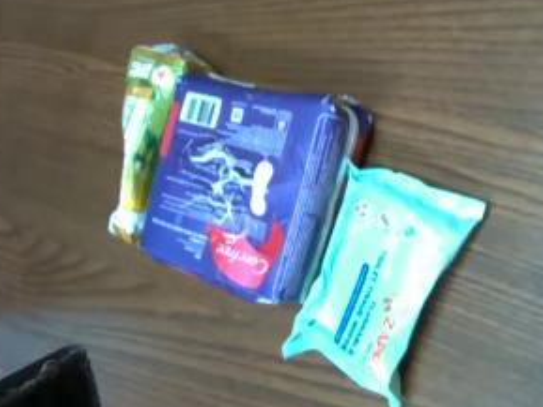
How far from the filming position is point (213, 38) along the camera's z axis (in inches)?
18.45

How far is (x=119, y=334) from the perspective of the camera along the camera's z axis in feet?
1.66

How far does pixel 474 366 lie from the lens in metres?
0.33

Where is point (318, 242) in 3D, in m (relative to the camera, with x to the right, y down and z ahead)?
(0.028, 0.022, 0.354)

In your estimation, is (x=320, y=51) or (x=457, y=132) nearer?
(x=457, y=132)

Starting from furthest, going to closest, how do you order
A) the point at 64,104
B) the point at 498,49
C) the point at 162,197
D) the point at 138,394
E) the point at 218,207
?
the point at 64,104 > the point at 138,394 > the point at 162,197 > the point at 218,207 > the point at 498,49

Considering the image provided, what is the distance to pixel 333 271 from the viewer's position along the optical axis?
0.36 meters

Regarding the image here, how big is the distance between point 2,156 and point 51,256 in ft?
0.40

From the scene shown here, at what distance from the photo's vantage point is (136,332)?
0.49m

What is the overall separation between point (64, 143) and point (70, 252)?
95 mm

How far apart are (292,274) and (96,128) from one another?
0.27m

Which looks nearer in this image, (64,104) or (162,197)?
(162,197)

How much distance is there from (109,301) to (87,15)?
9.81 inches

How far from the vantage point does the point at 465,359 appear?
1.096ft

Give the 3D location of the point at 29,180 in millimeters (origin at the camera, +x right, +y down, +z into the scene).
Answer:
(-212, -22, 593)

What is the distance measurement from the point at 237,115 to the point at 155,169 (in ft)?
0.29

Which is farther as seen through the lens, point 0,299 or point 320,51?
point 0,299

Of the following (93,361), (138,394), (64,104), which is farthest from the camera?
(64,104)

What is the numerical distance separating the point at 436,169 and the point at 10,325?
42.0 cm

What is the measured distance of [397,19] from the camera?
0.37m

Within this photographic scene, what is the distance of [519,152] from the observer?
0.32 m

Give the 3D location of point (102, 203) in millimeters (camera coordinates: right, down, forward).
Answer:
(-133, -1, 529)

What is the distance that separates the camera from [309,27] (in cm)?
41.5
